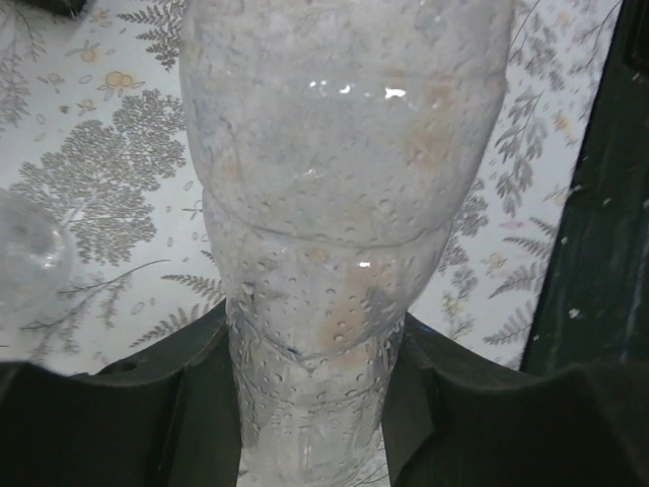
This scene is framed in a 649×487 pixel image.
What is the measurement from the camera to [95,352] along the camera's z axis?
0.227 meters

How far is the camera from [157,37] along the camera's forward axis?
0.273m

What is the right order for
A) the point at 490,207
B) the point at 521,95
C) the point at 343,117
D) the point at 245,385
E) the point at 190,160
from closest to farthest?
1. the point at 343,117
2. the point at 245,385
3. the point at 190,160
4. the point at 490,207
5. the point at 521,95

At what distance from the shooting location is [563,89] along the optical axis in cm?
31.3

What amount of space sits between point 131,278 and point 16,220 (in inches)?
3.01

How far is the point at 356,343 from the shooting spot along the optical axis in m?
0.085

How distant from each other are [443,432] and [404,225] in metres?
0.037

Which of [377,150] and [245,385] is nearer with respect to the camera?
[377,150]

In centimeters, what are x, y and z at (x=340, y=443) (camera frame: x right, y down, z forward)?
(0.6, 5.2, 10.4)

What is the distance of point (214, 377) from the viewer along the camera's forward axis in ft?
0.280

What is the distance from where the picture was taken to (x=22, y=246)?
0.765 ft

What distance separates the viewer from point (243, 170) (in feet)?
0.220

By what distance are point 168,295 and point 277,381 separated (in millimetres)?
169

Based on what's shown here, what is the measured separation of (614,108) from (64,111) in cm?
41.0

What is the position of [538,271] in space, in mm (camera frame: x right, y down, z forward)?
(156, 17, 277)

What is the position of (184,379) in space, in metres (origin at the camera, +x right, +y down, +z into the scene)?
(-0.023, 0.024, 0.070)

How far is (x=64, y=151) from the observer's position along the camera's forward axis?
248 millimetres

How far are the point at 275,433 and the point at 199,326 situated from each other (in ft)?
0.112

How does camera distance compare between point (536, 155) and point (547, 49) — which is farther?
point (547, 49)

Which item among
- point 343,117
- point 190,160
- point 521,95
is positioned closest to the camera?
point 343,117

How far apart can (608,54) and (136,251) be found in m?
0.398

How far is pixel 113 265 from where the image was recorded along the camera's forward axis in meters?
0.238

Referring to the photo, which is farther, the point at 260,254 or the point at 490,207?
the point at 490,207
